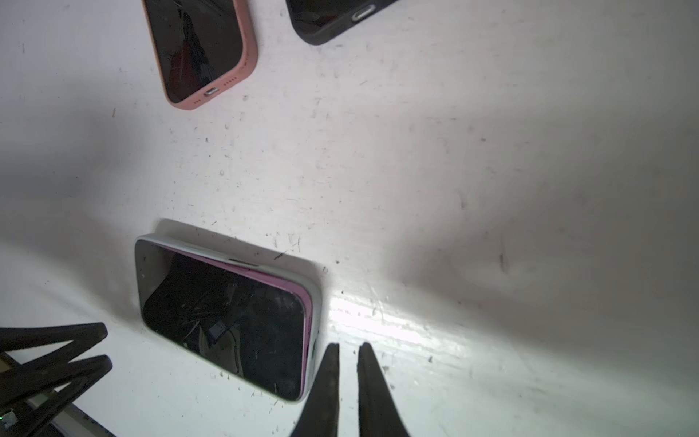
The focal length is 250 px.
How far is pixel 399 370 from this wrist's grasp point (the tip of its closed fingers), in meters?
0.06

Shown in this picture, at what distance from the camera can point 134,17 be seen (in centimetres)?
18.2

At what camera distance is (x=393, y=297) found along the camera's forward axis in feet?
0.43

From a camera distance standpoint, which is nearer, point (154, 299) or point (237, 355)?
point (237, 355)

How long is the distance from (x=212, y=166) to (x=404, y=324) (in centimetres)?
15.3

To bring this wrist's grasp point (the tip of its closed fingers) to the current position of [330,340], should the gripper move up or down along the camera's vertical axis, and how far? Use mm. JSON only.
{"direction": "down", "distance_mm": 20}

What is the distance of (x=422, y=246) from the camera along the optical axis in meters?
0.12

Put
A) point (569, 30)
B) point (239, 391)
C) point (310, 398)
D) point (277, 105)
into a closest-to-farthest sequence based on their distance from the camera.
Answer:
point (310, 398) < point (569, 30) < point (277, 105) < point (239, 391)

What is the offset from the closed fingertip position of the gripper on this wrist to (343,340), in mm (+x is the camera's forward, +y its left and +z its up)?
(49, 2, -18)

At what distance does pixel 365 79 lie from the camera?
126mm

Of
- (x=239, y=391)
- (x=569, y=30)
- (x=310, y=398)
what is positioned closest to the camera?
(x=310, y=398)

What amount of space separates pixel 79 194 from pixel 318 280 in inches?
9.81

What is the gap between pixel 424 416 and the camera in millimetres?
130

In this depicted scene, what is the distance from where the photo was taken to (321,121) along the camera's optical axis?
13.6cm

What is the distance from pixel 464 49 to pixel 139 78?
22.4cm

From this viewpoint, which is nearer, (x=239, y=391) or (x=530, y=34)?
(x=530, y=34)

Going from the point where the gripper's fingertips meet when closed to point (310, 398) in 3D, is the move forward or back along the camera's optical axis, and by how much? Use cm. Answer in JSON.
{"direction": "back", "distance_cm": 2.8}

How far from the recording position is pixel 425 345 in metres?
0.13

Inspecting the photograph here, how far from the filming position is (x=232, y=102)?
0.16 meters

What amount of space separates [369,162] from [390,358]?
0.327 feet

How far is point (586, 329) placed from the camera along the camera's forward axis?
4.04 inches

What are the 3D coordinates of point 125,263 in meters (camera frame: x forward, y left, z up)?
(0.209, 0.190, -0.039)

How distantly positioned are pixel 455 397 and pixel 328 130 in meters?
0.14

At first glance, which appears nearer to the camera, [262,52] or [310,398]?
[310,398]

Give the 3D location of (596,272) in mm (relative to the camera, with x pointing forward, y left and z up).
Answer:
(100, -101, -22)

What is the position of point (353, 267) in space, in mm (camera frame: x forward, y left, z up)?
(137, -3, -27)

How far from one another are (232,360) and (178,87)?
17.0 cm
